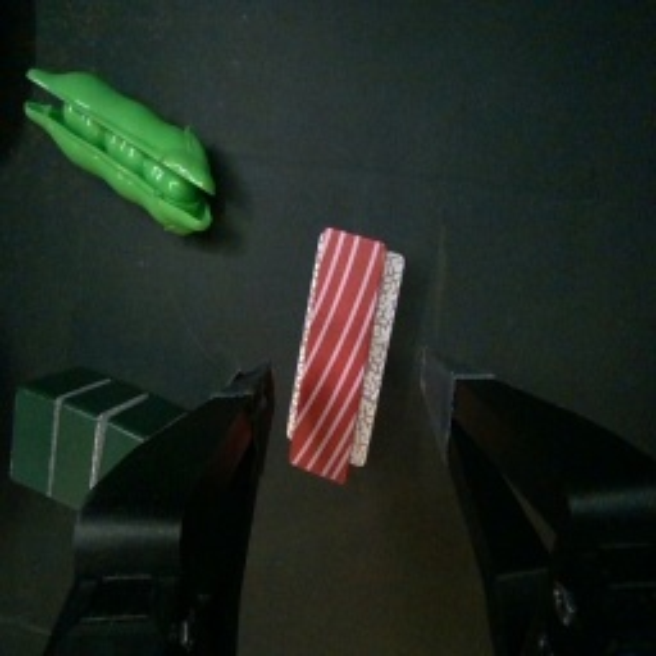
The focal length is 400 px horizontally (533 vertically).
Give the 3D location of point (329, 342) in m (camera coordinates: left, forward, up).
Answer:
(0.000, 0.147, -0.004)

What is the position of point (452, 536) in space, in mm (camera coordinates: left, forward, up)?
(-55, 180, -71)

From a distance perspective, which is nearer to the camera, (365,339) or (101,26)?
(365,339)

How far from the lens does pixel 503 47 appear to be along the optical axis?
0.161 metres

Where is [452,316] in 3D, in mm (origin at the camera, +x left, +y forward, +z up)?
(-52, 172, 3)

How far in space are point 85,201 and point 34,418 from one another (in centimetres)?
8.2

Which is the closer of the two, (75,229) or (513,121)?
(513,121)

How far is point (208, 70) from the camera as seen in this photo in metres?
0.184

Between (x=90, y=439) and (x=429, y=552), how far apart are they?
15.2 centimetres

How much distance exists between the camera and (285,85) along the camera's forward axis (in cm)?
17.8

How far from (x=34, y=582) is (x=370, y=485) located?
19.6 cm

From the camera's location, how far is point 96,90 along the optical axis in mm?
170

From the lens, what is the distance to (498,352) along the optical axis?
0.170 meters

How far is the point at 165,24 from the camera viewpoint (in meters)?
0.186

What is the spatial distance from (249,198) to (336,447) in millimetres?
93

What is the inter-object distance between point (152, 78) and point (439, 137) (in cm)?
13.5

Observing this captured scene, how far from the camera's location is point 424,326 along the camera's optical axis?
0.175 metres

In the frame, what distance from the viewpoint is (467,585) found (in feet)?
0.589

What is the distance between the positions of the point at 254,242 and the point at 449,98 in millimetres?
96

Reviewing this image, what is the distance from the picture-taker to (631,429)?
0.163m

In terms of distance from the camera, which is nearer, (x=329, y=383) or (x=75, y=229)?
(x=329, y=383)
